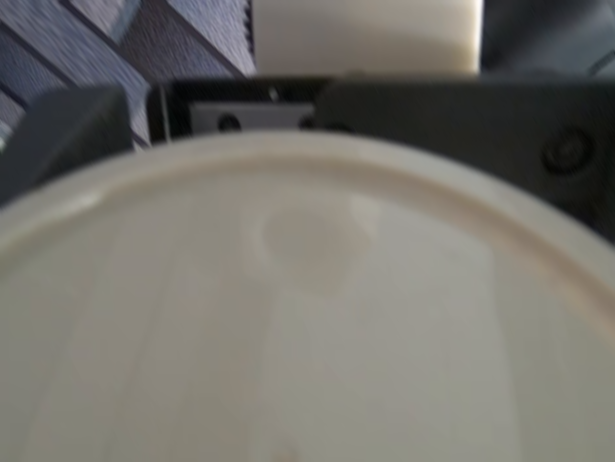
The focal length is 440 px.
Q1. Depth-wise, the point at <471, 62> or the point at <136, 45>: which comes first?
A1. point at <471, 62>

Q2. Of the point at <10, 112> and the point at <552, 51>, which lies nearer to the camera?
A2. point at <552, 51>

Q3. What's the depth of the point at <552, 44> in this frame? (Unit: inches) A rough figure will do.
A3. 6

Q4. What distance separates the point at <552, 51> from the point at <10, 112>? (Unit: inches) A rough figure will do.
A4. 31

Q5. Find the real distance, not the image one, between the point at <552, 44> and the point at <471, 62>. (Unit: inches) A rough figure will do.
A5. 3

